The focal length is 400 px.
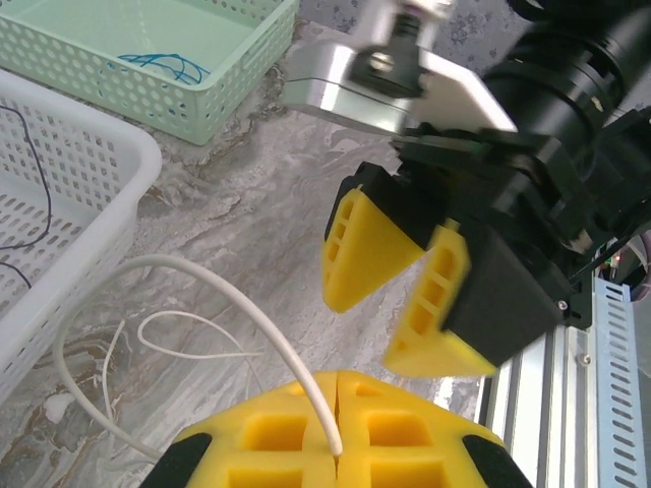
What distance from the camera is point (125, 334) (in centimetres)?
31.2

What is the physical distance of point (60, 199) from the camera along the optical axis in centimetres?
35.1

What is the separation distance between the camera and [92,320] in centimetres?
31.3

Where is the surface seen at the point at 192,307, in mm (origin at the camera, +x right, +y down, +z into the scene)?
(-115, 53, 333)

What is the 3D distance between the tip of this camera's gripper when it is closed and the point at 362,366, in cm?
24.6

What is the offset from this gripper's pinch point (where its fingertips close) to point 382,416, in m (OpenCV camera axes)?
(0.008, -0.004, -0.022)

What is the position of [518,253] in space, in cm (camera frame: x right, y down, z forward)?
(6.7, 0.3, 14.2)

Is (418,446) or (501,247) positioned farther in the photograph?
(501,247)

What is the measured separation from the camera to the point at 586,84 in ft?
0.524

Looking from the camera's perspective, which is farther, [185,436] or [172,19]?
[172,19]

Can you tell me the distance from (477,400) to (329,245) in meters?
0.210

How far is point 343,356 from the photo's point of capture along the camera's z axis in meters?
0.331

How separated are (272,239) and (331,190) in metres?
0.089

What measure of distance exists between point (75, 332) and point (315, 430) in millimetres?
313

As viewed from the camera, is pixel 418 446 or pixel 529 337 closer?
pixel 418 446

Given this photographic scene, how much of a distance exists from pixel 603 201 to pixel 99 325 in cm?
41.9

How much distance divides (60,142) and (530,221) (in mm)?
337

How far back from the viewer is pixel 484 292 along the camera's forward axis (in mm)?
131

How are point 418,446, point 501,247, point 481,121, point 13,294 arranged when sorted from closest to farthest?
point 418,446 < point 501,247 < point 481,121 < point 13,294

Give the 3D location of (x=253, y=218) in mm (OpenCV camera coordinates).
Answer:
(-75, -26, 391)

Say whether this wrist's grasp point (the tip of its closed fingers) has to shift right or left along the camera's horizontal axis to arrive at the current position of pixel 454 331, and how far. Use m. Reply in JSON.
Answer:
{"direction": "right", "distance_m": 0.040}

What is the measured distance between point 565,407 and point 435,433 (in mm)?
346

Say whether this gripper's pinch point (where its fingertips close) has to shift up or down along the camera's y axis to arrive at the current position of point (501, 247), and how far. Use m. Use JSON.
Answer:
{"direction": "up", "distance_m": 0.034}

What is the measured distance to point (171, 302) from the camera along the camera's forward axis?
332mm

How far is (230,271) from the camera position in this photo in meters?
0.356

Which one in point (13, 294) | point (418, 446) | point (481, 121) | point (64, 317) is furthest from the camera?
point (13, 294)

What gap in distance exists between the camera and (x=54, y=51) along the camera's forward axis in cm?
38.3
